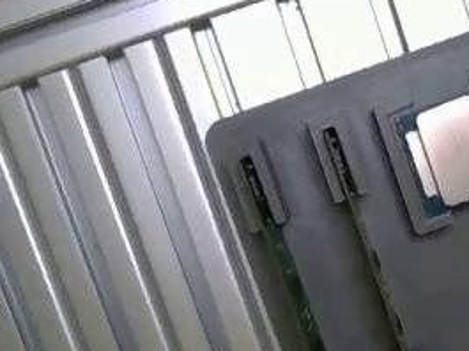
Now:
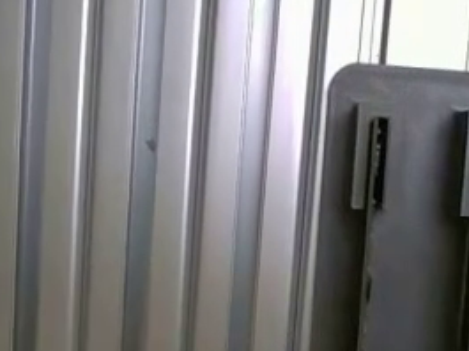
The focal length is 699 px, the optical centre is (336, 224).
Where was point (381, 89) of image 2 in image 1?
[241, 133]
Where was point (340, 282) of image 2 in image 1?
[280, 289]
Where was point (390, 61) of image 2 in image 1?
[243, 107]
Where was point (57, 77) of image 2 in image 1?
[6, 227]
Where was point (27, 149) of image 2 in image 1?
[7, 290]
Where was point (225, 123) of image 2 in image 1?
[143, 207]
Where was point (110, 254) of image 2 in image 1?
[101, 341]
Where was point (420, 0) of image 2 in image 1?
[246, 51]
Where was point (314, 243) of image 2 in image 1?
[248, 268]
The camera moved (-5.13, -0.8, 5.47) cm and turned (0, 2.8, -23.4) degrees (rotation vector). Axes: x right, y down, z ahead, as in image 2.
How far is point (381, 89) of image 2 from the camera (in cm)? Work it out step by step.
Match in image 1: (241, 133)
Lens distortion: small
With the camera's turn undone = (241, 133) rotated by (0, -2.8, 23.4) degrees = (251, 95)
Shift in x = 251 - 381 = -130 px
Pixels from centre = 251 - 336 = -85 px
Depth = (focal length * move right - pixels from centre * move ahead) / shift = (699 * (-5.13) - (-85) * 5.47) / (-130) = (-3585.87 - (-464.95)) / (-130) = -3120.92 / (-130) = 24.0 cm
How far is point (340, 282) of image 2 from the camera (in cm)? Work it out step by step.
Match in image 1: (280, 289)
Lens distortion: small
With the camera's turn undone = (280, 289) rotated by (0, -2.8, 23.4) degrees = (225, 255)
Shift in x = 225 - 340 = -115 px
Pixels from centre = 225 - 336 = -111 px
Depth = (focal length * move right - pixels from centre * move ahead) / shift = (699 * (-5.13) - (-111) * 5.47) / (-115) = (-3585.87 - (-607.17)) / (-115) = -2978.7 / (-115) = 25.9 cm
